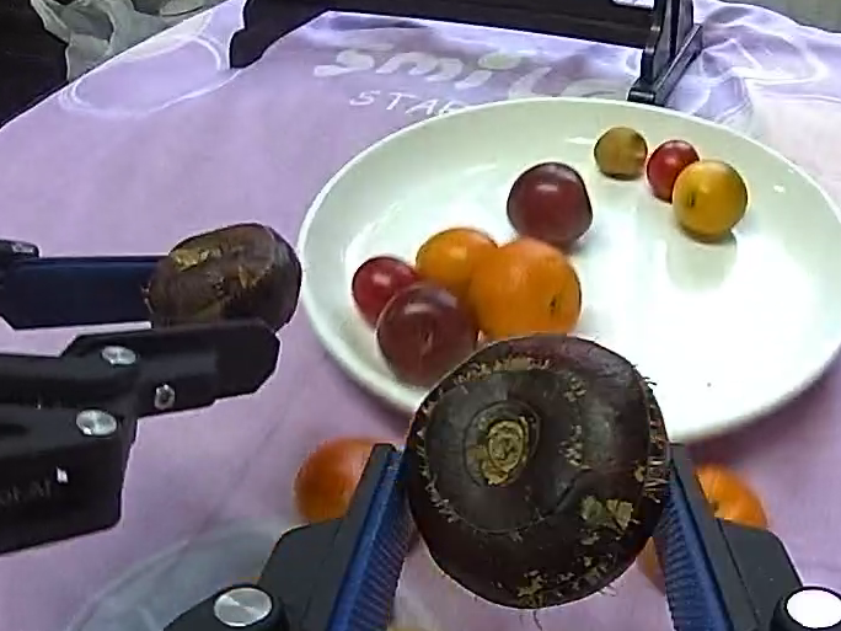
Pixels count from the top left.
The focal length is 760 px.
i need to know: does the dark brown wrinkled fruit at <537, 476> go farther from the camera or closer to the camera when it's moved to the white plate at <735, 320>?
farther
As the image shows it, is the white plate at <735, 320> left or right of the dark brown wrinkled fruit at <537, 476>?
right
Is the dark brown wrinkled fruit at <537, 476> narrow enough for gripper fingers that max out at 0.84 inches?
no
